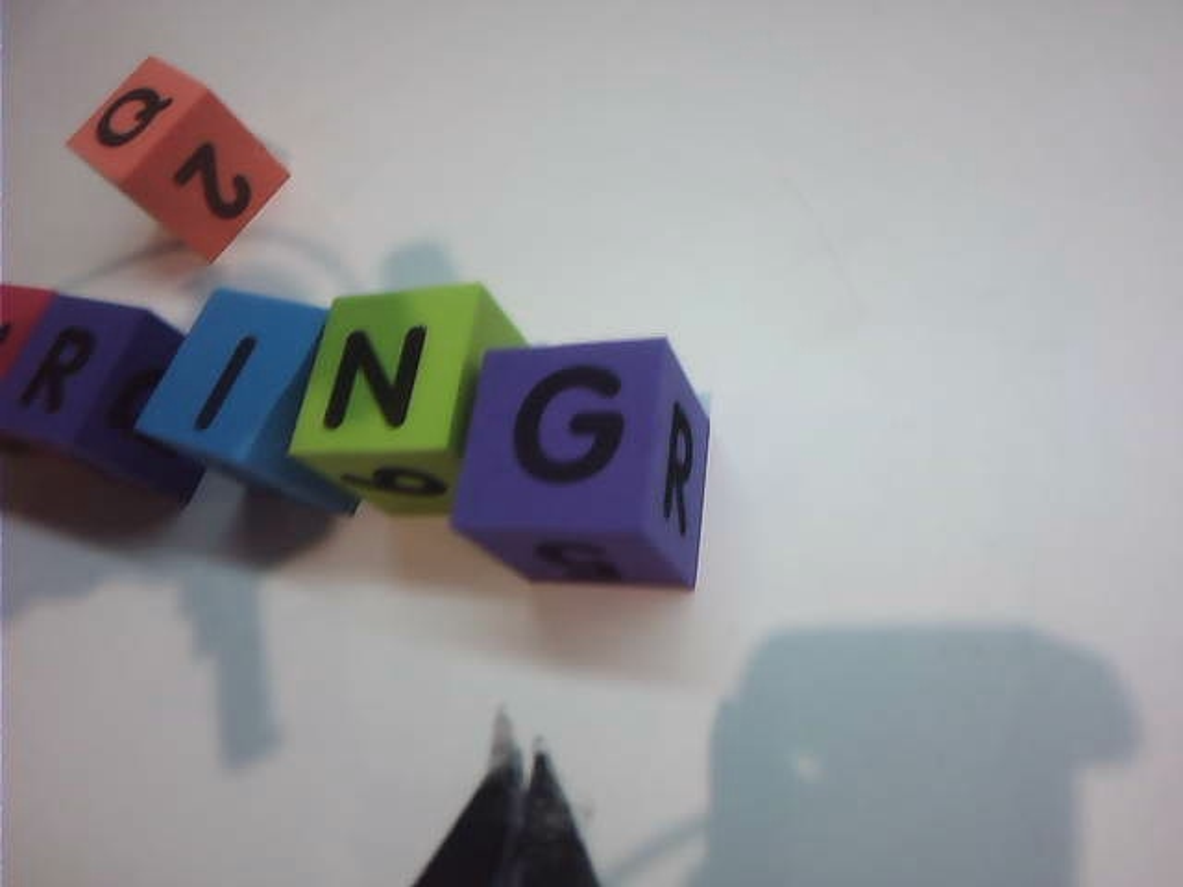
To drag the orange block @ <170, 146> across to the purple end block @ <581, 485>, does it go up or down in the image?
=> Down
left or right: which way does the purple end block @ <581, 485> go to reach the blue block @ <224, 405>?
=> Left
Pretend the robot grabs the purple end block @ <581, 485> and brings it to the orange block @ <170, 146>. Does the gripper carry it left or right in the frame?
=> Left
